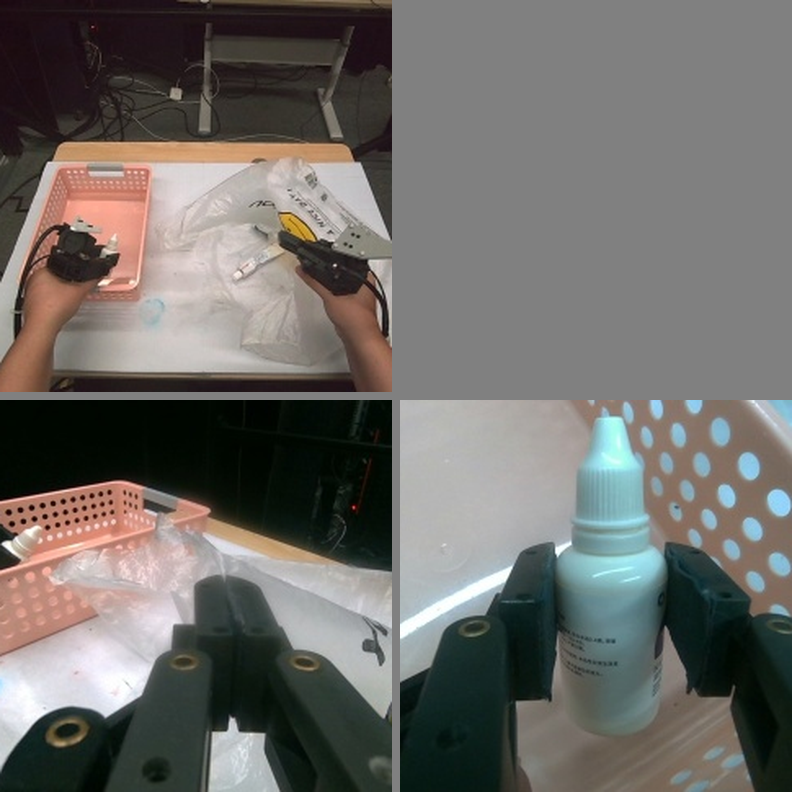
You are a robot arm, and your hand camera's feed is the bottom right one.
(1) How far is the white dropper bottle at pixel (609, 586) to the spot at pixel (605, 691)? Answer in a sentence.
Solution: It comes to 3.2 cm.
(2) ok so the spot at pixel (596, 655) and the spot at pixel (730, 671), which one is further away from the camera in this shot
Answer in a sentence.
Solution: The spot at pixel (596, 655) is further.
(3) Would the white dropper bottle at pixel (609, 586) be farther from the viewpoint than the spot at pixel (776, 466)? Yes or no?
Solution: no
